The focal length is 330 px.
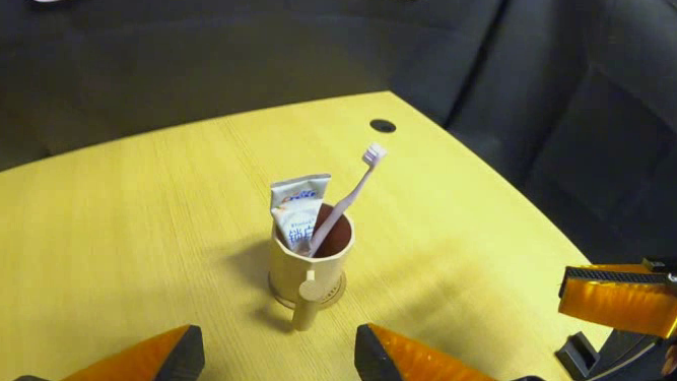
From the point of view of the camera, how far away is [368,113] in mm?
708

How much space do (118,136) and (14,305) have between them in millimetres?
368

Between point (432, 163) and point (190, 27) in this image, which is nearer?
point (190, 27)

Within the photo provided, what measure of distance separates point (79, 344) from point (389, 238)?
0.424m

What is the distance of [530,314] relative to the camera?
15.33 inches

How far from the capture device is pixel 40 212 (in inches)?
13.23

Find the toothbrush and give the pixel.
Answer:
(349, 195)

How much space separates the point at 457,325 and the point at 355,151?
0.371m

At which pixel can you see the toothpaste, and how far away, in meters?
(297, 206), 0.269 meters

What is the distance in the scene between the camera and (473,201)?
54.4 cm

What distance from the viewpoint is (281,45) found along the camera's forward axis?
48.6 centimetres

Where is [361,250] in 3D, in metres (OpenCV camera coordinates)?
(0.032, 0.089, 0.423)

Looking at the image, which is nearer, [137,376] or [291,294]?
[137,376]

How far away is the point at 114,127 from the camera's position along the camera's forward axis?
0.445 meters

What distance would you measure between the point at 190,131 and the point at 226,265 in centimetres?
32.3

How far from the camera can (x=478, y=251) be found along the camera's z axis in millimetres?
459

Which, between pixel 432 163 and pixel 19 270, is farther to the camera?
pixel 432 163

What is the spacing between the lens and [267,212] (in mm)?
440

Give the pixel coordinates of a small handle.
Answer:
(303, 302)

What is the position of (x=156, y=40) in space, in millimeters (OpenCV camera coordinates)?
(-242, -243, 357)

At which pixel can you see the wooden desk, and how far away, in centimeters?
[90, 273], 30.1 centimeters
